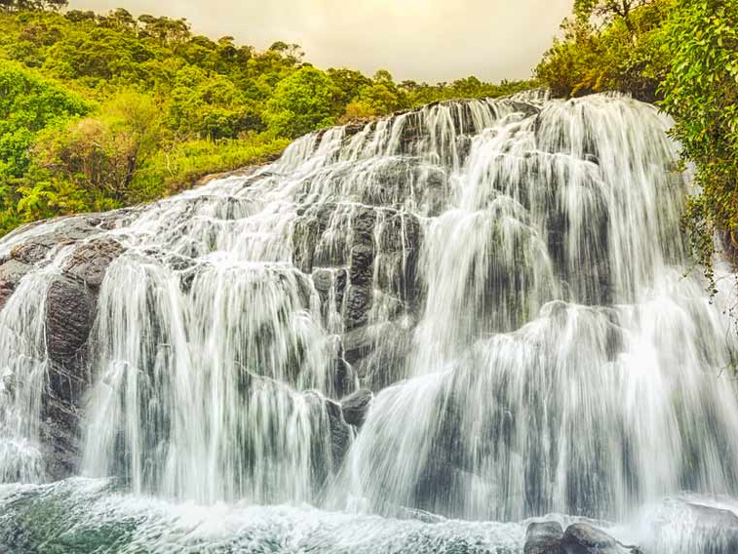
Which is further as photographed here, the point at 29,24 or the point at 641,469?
the point at 29,24

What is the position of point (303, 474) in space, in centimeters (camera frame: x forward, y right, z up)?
(844, -116, -349)

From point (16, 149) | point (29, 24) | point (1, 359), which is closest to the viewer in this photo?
point (1, 359)

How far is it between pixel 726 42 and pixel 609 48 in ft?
30.3

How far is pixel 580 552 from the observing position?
6282 millimetres

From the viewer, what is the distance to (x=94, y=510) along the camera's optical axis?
7968mm

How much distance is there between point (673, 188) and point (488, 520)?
24.1 ft

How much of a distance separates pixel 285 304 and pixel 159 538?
4441 millimetres

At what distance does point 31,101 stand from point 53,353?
1365 cm

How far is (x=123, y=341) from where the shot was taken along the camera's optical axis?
30.8ft

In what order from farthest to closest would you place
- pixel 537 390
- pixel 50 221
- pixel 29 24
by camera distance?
pixel 29 24 → pixel 50 221 → pixel 537 390

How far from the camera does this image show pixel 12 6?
217ft

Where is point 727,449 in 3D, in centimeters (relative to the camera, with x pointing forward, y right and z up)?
(724, 523, -251)

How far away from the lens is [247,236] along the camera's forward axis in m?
11.3

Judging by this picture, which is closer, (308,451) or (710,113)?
(710,113)

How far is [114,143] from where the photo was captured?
17342 millimetres

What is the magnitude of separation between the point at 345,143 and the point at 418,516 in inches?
445

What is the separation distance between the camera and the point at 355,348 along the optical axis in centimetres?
909

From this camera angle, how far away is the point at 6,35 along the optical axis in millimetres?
45620

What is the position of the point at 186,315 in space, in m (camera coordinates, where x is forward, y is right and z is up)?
(9.57, -3.70, -0.78)

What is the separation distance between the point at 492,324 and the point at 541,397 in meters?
1.66

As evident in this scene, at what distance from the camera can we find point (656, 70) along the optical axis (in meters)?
11.9
